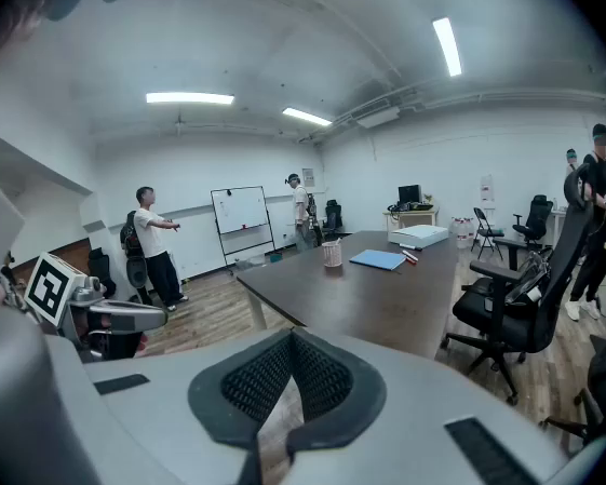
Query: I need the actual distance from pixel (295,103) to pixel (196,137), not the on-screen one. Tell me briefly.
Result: Roughly 228 cm in a straight line.
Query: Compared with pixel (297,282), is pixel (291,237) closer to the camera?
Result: nope
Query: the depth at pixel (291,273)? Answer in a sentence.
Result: It's roughly 72 cm from the lens.
